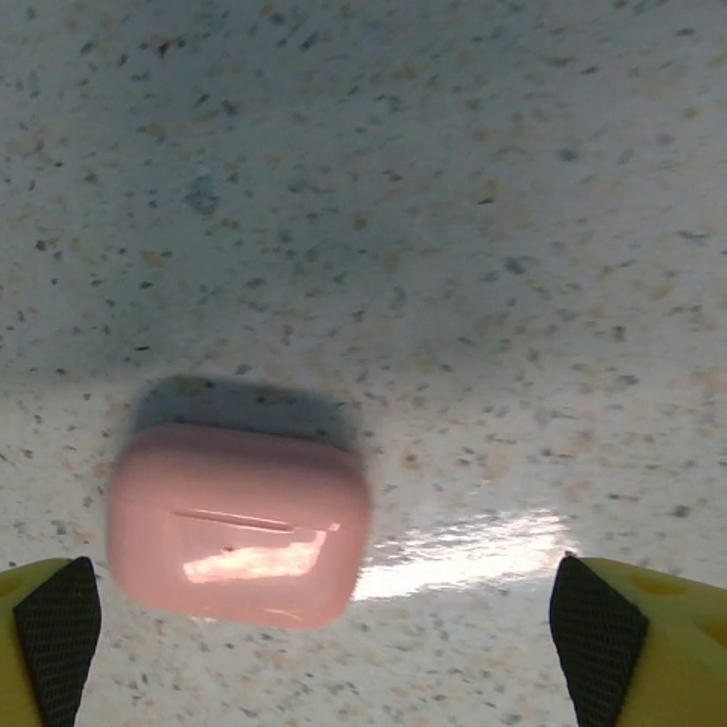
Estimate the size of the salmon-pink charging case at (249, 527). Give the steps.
Real span ≈ 5.8 cm
Edge pixels: (109, 507), (364, 544)
Span in pixels = √((364 - 109)² + (544 - 507)²) = 258 px
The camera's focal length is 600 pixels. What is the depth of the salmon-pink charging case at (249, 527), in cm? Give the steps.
Depth = focal length · real span / span in pixels = 600 · 5.8 / 258 = 13.5 cm
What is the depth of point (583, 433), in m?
0.14
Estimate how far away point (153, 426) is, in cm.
14.0
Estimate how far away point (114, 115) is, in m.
0.13
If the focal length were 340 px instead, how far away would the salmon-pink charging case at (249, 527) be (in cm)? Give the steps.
Depth = focal length · real span / span in pixels = 340 · 5.8 / 258 = 7.6 cm
